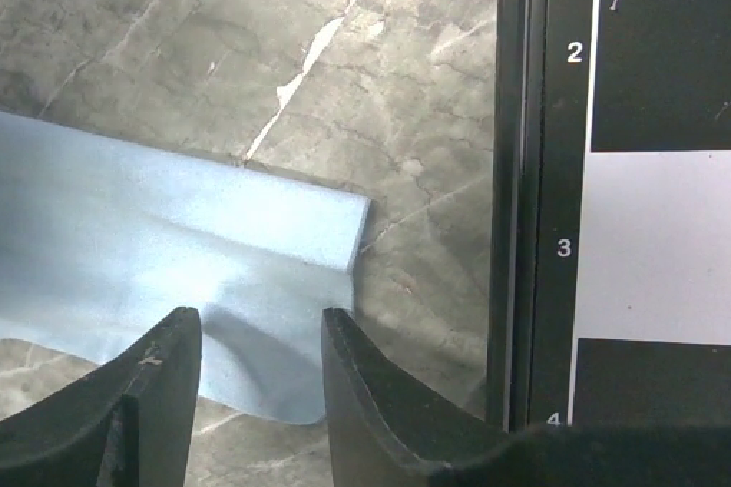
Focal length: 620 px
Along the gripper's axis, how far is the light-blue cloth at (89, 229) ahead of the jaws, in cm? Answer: 2.7 centimeters
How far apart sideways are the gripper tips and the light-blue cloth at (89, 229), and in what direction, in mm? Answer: Left: 45 millimeters
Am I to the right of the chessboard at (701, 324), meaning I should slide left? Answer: No
